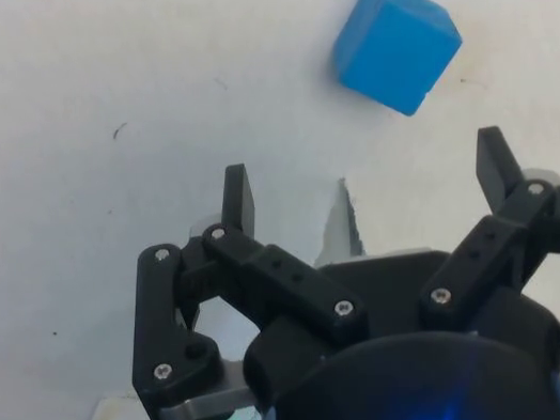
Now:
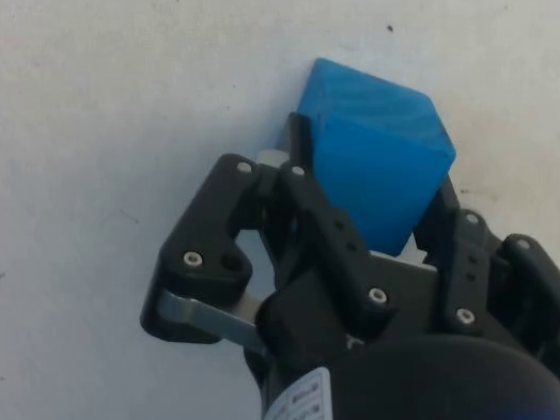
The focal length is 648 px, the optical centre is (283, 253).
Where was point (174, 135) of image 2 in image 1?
[261, 22]
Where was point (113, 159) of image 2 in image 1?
[216, 38]
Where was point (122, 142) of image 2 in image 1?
[224, 25]
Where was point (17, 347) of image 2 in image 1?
[125, 185]
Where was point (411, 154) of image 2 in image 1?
[427, 30]
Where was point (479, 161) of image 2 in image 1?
[474, 58]
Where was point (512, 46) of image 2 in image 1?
out of view
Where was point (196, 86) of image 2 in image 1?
out of view
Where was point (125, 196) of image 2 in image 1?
[220, 67]
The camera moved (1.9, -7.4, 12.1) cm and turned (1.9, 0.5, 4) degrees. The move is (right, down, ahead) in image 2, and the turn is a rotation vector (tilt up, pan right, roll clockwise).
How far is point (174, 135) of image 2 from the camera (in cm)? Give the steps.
In image 1: (261, 22)
Lens distortion: small
With the camera's turn undone = (261, 22) rotated by (-1.9, -0.5, -4) degrees = (240, 48)
Parallax in y = 48 - 135 = -87 px
Pixels from centre = 48 - 253 = -205 px
Depth = (focal length · move down - pixels from centre · move ahead) / parallax = (648 · (-7.4) - (-205) · 12.1) / (-87) = (-4795.2 - (-2480.5)) / (-87) = -2314.7 / (-87) = 26.6 cm
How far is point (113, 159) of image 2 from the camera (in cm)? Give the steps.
In image 1: (216, 38)
Lens distortion: small
With the camera's turn undone = (216, 38) rotated by (-1.9, -0.5, -4) degrees = (197, 67)
Parallax in y = 67 - 159 = -92 px
Pixels from centre = 67 - 253 = -186 px
Depth = (focal length · move down - pixels from centre · move ahead) / parallax = (648 · (-7.4) - (-186) · 12.1) / (-92) = (-4795.2 - (-2250.6)) / (-92) = -2544.6 / (-92) = 27.7 cm
